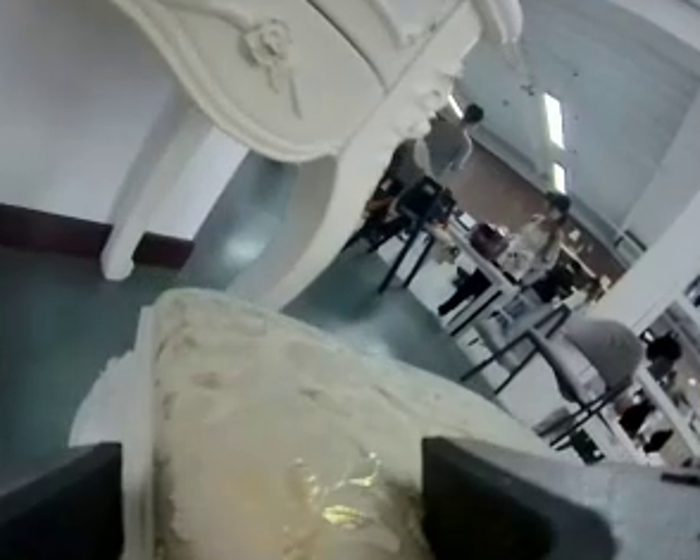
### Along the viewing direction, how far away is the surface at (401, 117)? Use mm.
337 mm.

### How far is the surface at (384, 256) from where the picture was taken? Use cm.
Roughly 248.0 cm.

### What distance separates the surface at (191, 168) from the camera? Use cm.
68.6 cm, roughly.

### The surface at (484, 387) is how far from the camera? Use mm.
Roughly 1960 mm from the viewpoint.

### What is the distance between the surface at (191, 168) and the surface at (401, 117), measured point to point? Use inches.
~20.6 in

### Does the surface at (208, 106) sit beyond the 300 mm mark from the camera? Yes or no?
No

